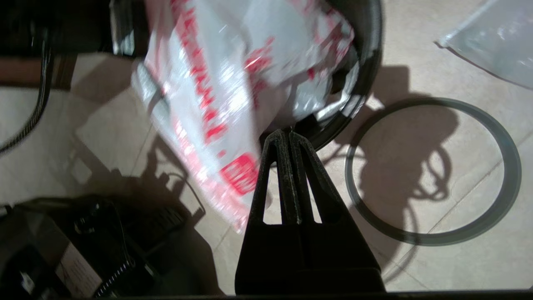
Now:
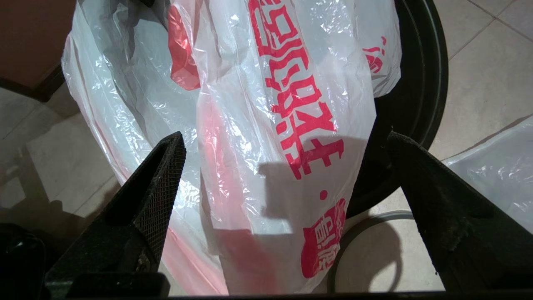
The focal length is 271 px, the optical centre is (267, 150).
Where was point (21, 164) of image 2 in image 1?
[76, 147]
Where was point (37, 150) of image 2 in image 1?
[82, 133]
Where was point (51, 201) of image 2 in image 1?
[111, 171]
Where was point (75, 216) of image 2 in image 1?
[132, 178]
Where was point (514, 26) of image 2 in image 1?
out of view
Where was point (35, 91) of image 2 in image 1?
[56, 82]
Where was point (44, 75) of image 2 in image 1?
[57, 65]
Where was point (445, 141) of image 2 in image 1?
[443, 14]
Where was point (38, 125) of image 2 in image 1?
[74, 112]
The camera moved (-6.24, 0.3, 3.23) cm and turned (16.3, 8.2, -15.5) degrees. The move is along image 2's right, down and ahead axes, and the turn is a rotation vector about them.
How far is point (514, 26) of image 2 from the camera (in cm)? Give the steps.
Match in image 1: out of view, so can't triangulate
Estimated depth ≈ 46.0 cm
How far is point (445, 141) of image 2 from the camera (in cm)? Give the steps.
Match in image 1: (443, 14)
Lens distortion: small
With the camera's turn undone = (443, 14) rotated by (-16.3, -8.2, 15.5) degrees = (398, 145)
Shift in x = 398 − 445 = -47 px
Pixels from centre = 398 − 267 = 131 px
Depth = (focal length × move right − pixels from centre × move ahead) ÷ shift = (271 × (-6.24) − 131 × 3.23) ÷ (-47) = (-1691.04 − 423.13) ÷ (-47) = -2114.17 ÷ (-47) = 45.0 cm
